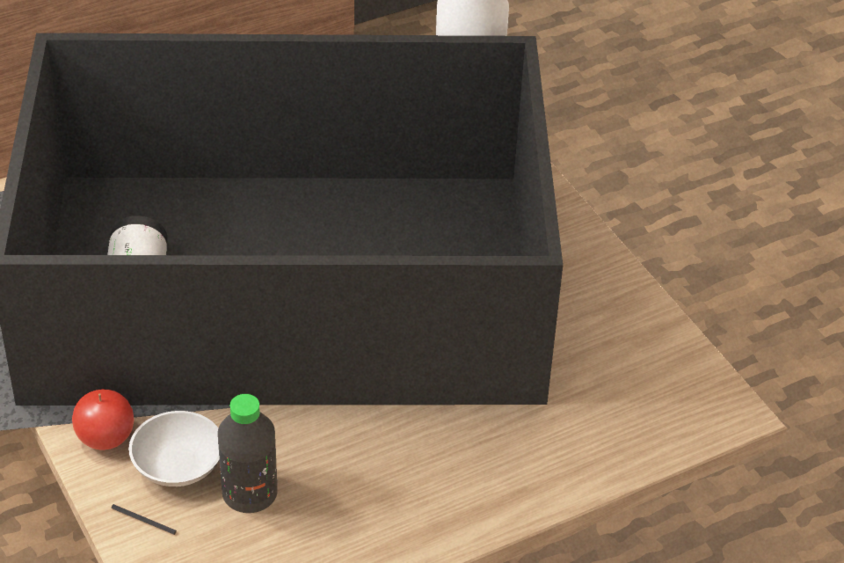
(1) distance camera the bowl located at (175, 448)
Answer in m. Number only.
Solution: 2.01
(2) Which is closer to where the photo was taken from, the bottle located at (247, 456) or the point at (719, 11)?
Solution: bottle located at (247, 456)
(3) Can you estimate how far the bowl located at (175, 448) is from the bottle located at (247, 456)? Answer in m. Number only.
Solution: 0.15
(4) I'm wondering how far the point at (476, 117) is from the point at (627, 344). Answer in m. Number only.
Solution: 0.35
